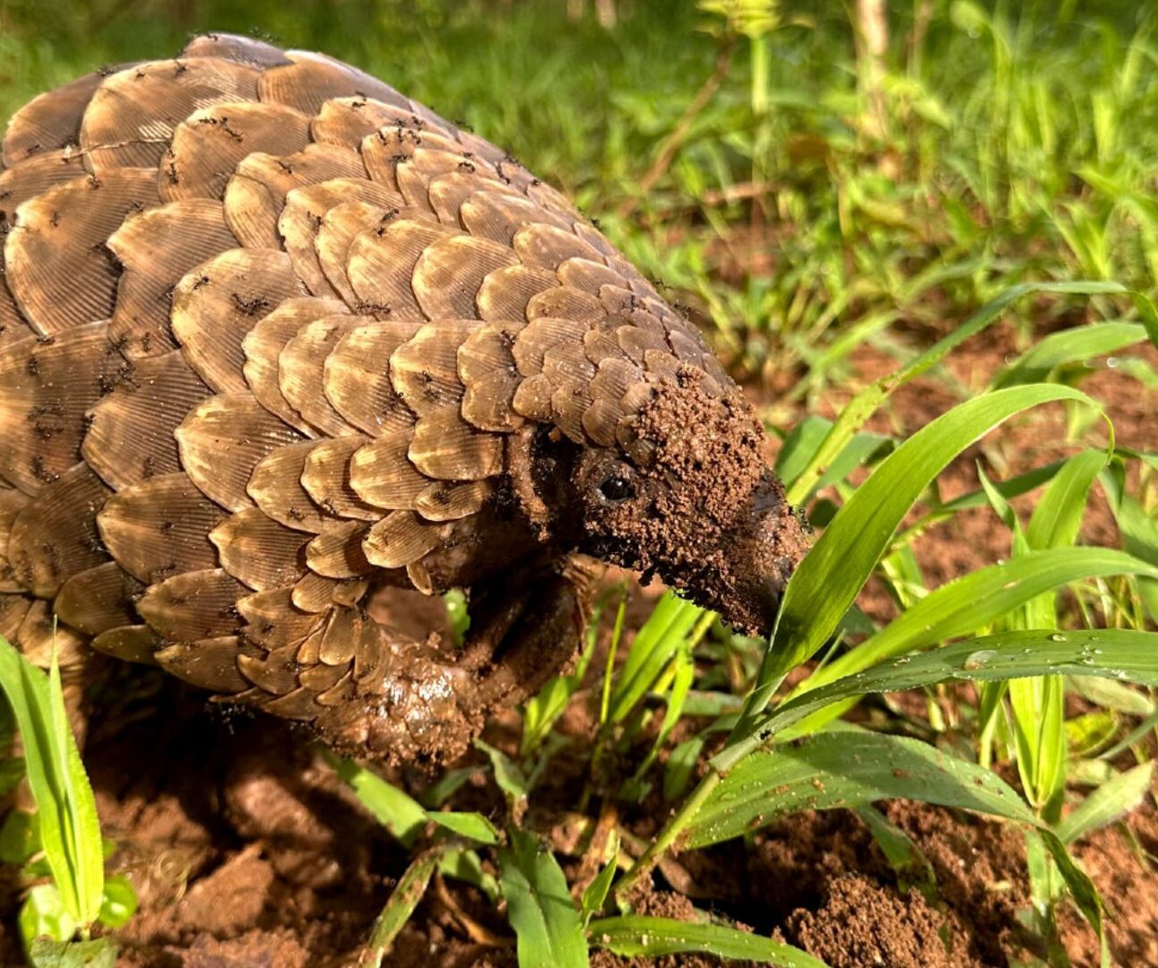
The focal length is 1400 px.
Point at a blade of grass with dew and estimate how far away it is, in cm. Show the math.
Pixel: (868, 782)
Endpoints: (729, 773), (1090, 880)
Span in the image = sqrt((1090 - 729)^2 + (880 - 773)^2) = 377 px
Physical span ≈ 10.9 cm
Depth = focal length * physical span / span in the image = 1400 * 10.9 / 377 = 40.5 cm
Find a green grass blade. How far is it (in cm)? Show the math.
Pixel: (876, 531)
Endpoints: (737, 732), (1035, 384)
Span in the image = sqrt((1035 - 737)^2 + (732 - 384)^2) = 458 px
Physical span ≈ 12.0 cm
Depth = focal length * physical span / span in the image = 1400 * 12.0 / 458 = 36.7 cm
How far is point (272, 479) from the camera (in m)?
0.380
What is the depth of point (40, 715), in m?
0.375
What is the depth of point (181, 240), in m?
0.388
